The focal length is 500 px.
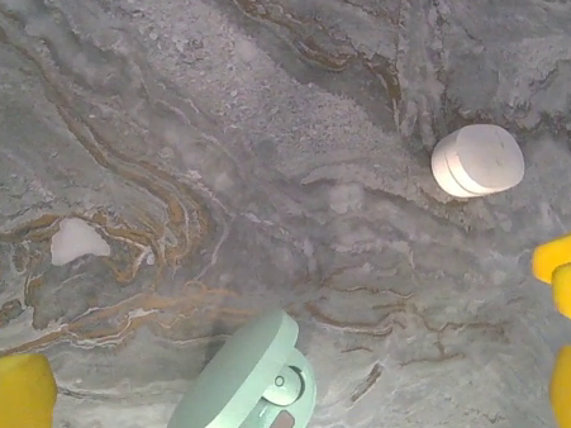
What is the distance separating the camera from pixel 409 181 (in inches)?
11.33

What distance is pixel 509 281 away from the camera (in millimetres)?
310

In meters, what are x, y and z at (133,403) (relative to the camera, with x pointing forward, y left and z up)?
(0.193, 0.058, -0.072)

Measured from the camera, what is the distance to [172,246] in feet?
0.70

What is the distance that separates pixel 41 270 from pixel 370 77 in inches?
8.01

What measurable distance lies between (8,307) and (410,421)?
0.19 meters

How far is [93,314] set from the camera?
0.19m

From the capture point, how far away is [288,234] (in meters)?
0.24

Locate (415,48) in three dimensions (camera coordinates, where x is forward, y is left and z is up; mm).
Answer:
(318, -85, 108)

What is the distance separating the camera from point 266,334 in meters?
0.18

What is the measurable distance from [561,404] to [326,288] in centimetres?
15.7

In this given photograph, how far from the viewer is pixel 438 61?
32.6 centimetres

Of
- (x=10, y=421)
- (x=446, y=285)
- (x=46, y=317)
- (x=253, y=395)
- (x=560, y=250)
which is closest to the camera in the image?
(x=10, y=421)

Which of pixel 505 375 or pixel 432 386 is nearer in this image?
pixel 432 386

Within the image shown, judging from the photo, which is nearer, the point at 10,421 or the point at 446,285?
the point at 10,421

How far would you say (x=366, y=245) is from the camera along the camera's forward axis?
263mm

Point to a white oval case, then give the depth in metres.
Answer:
(476, 160), 0.280 metres

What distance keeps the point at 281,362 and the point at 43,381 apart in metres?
0.09
